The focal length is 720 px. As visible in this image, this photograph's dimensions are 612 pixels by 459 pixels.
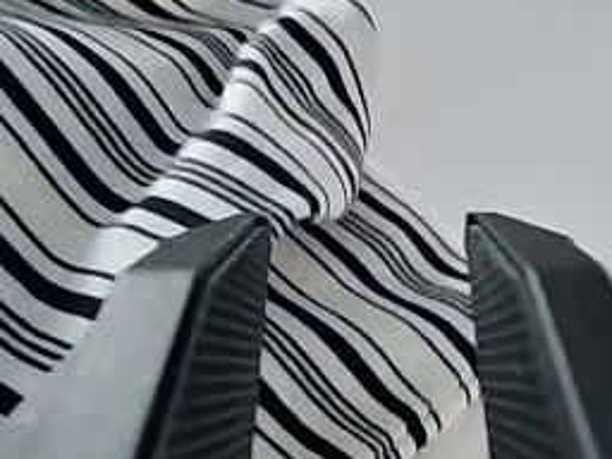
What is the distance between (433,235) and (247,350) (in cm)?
9.7

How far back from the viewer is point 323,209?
162 millimetres

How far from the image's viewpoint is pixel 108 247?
0.146 metres

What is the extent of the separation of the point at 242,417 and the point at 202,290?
0.019 m

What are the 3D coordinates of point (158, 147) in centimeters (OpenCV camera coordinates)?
(-3.2, -1.8, 16.3)

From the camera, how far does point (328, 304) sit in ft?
0.508

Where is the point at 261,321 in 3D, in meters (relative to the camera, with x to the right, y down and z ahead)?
(-0.006, 0.013, 0.102)

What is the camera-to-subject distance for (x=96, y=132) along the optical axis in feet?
0.518

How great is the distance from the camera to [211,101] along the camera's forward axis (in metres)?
0.176

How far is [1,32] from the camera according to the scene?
0.161 metres

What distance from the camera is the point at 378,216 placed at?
0.175 m

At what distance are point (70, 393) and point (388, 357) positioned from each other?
94mm

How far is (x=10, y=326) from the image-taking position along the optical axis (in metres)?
0.134

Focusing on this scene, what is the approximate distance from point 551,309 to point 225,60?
0.439 ft

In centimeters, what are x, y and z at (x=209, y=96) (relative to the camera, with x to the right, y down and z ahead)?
(-2.3, -3.2, 17.7)

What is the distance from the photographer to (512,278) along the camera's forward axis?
78mm
